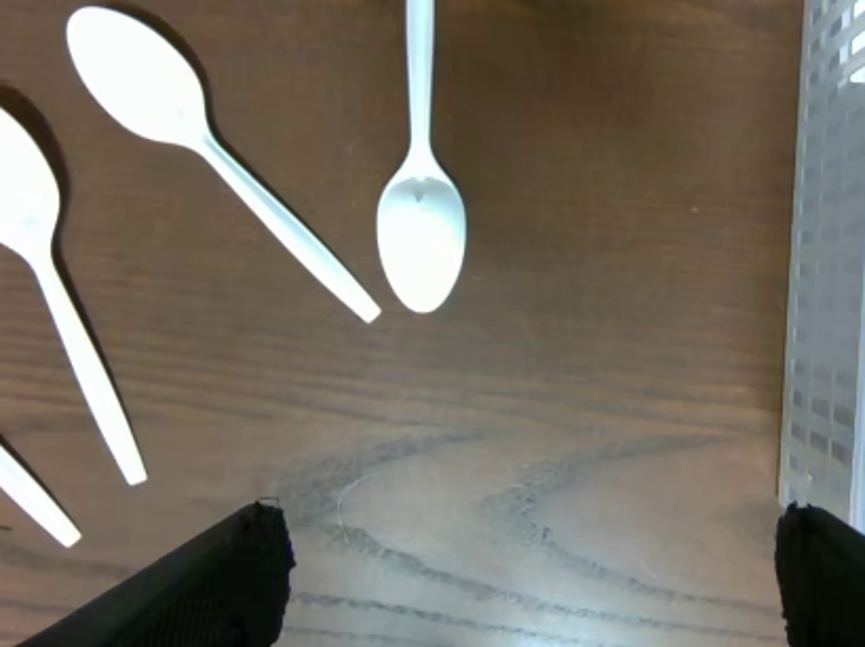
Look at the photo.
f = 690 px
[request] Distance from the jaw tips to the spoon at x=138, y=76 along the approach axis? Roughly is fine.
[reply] 22 cm
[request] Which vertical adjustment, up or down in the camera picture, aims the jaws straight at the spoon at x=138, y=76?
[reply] up
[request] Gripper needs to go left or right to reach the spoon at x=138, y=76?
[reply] left
